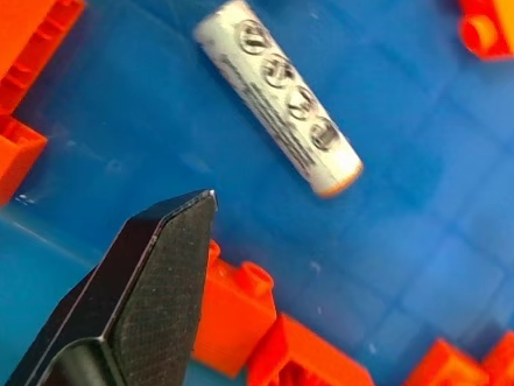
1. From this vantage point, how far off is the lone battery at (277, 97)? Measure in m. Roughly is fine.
0.11 m
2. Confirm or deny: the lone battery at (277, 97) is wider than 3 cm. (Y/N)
N
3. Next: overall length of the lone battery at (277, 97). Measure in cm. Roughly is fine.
6 cm
